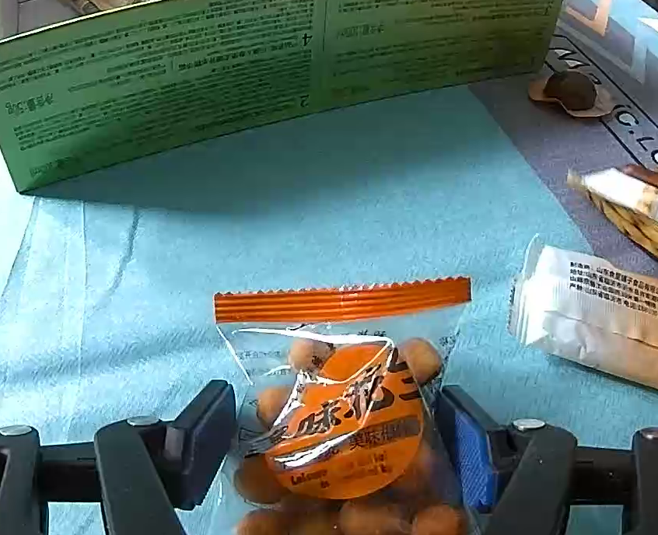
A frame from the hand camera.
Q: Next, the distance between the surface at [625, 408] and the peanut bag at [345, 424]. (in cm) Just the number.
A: 10.1
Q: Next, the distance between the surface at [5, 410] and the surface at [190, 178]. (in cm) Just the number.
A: 11.5
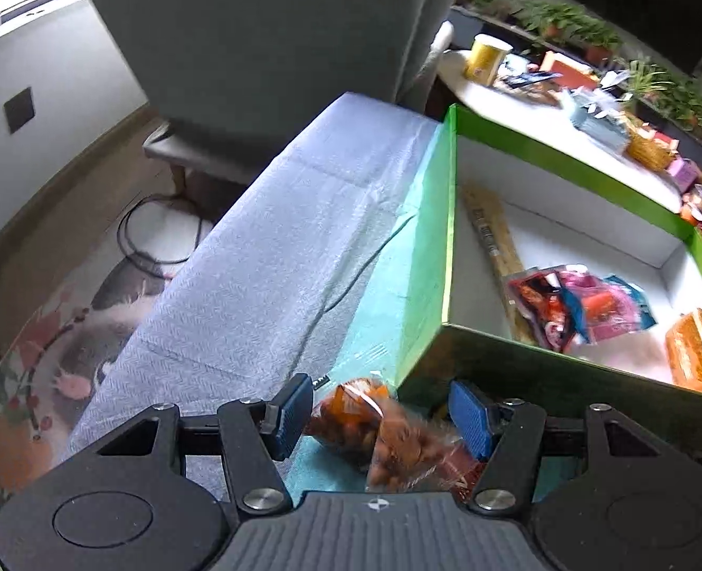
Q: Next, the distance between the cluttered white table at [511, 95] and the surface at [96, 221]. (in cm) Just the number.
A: 108.7
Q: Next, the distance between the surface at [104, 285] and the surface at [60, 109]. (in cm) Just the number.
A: 50.6
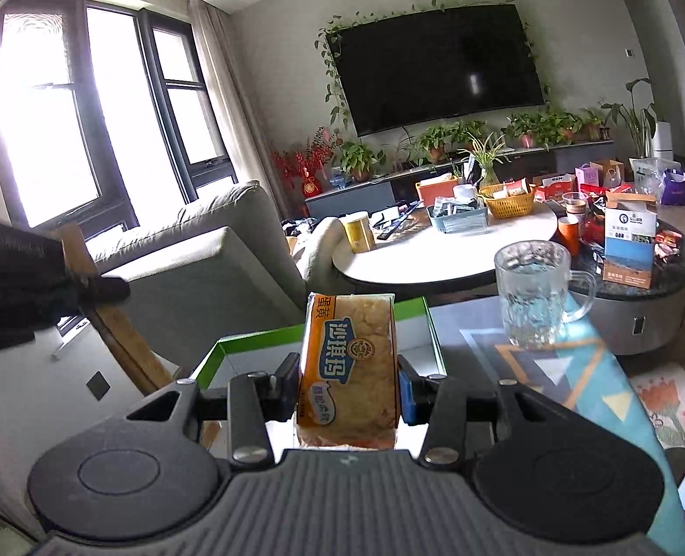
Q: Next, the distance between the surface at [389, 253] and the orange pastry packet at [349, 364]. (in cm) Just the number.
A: 86.2
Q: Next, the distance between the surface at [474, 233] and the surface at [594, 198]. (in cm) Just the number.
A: 43.0
